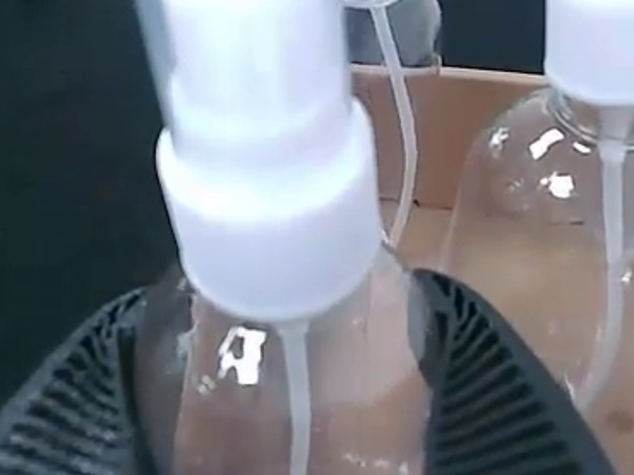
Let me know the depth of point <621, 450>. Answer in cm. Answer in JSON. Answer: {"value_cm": 19.3}
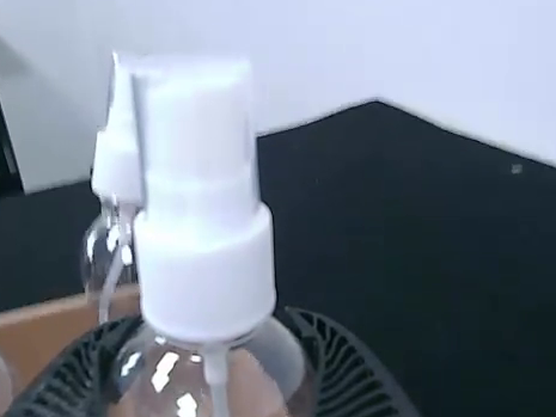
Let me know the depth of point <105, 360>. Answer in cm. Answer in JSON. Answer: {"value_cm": 10.5}
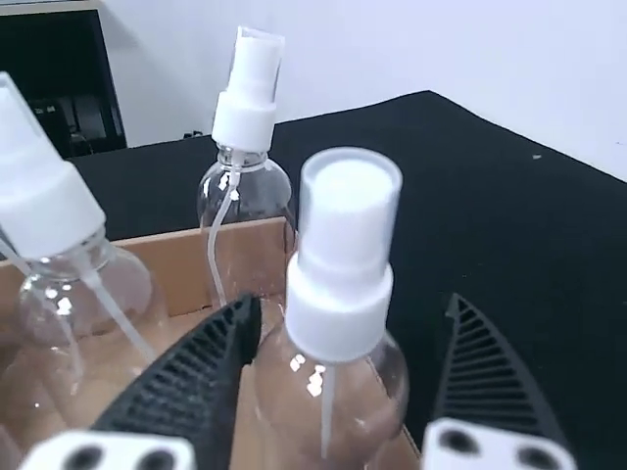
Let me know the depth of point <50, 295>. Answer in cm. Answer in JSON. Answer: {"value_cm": 11.8}
